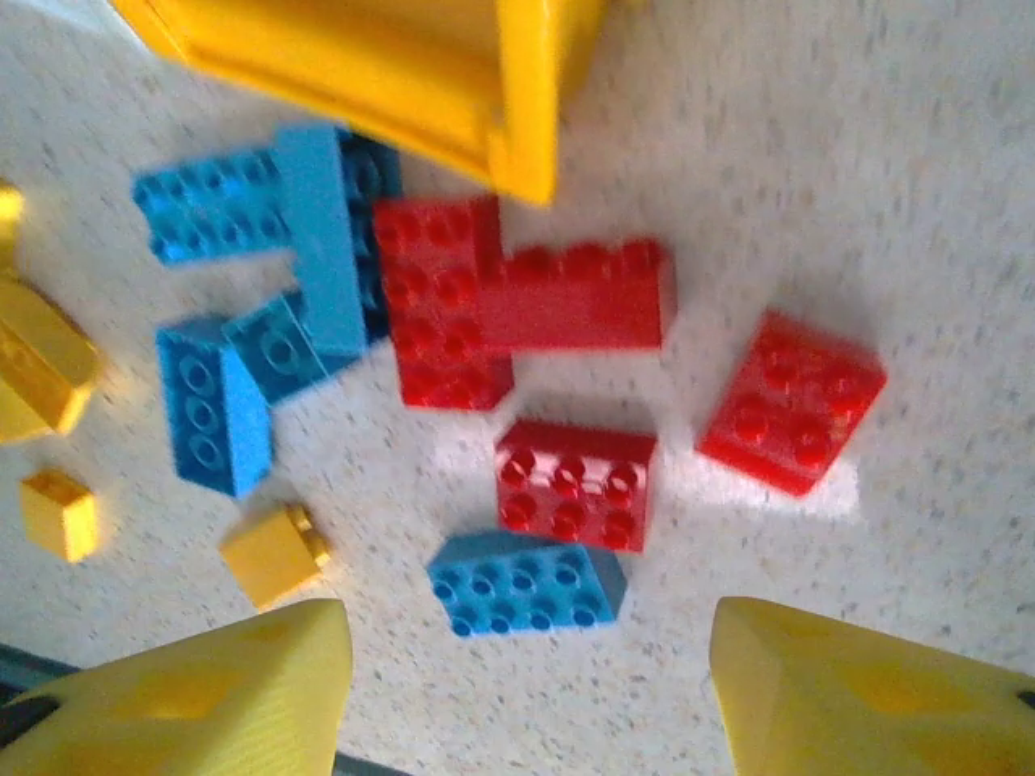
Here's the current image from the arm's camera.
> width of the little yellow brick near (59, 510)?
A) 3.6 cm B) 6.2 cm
A
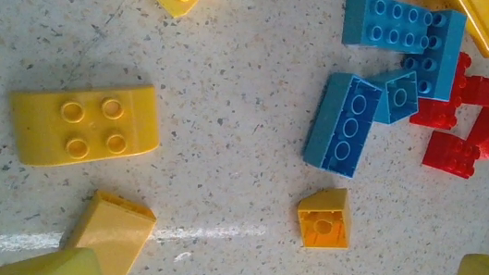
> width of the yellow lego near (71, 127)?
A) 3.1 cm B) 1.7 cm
A
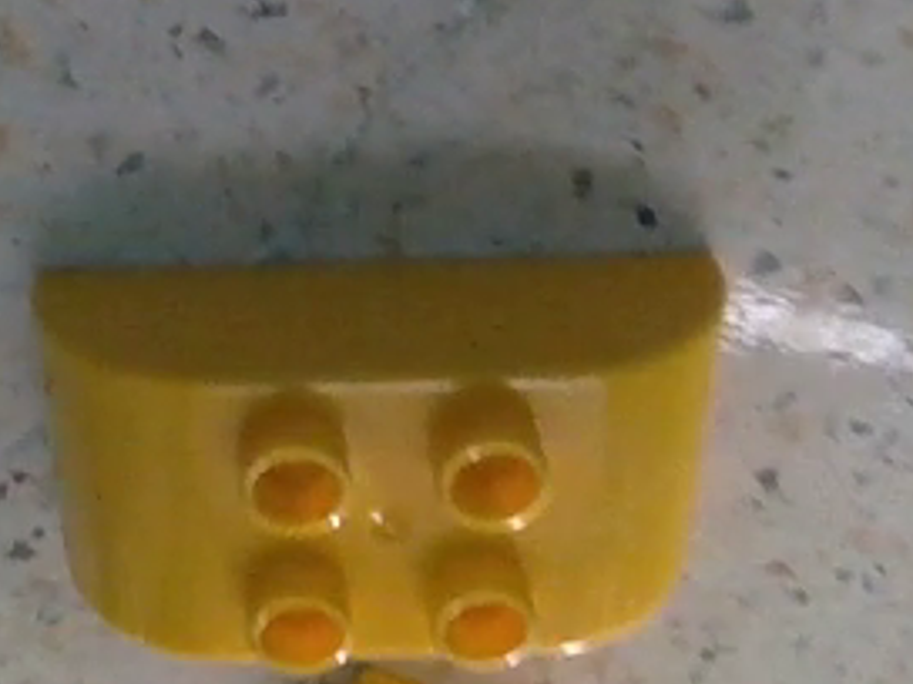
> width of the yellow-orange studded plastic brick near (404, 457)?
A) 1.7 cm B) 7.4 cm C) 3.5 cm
C
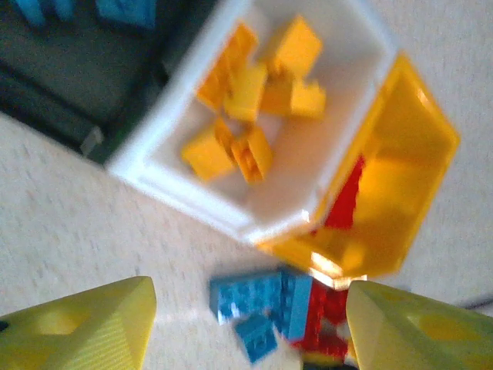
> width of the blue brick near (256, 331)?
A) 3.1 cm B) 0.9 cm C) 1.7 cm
A
